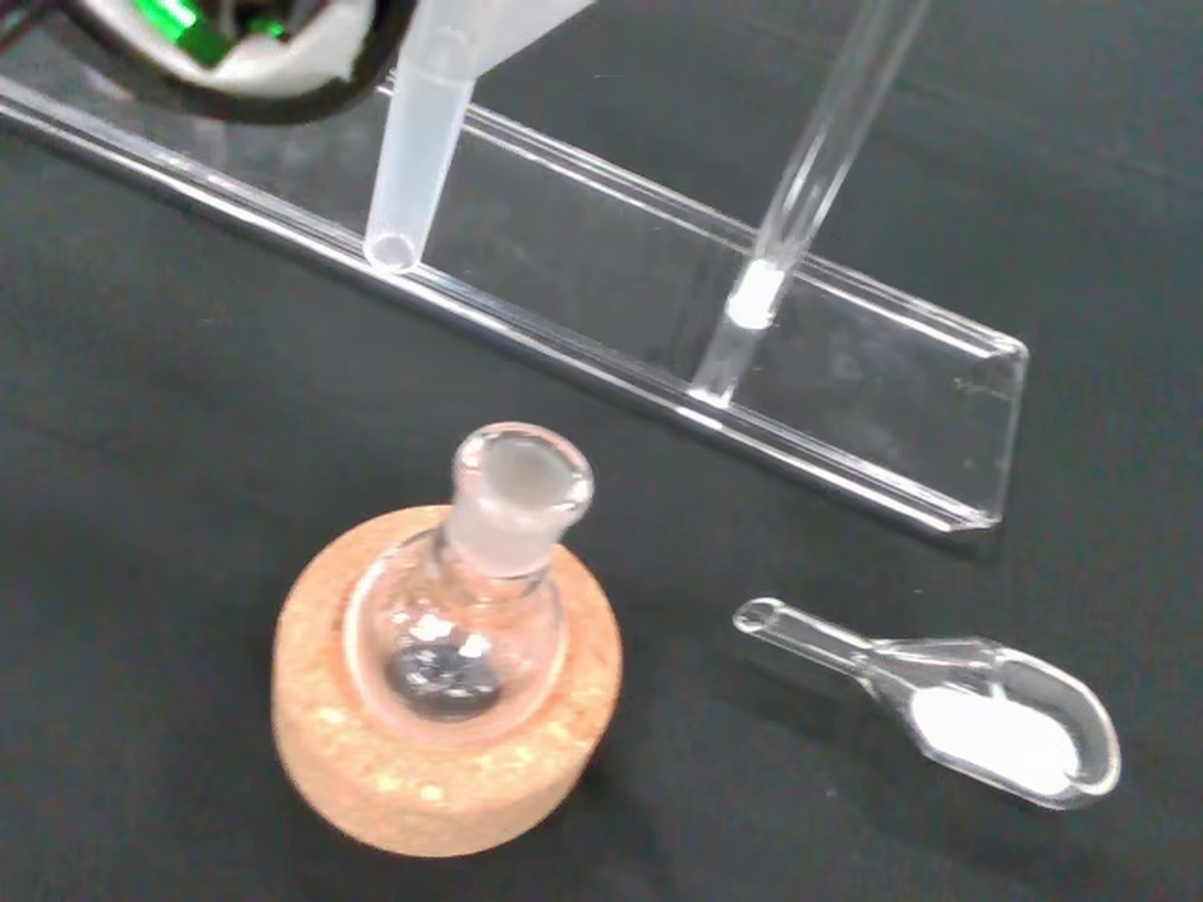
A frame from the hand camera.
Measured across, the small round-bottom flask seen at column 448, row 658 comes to 0.082 m.
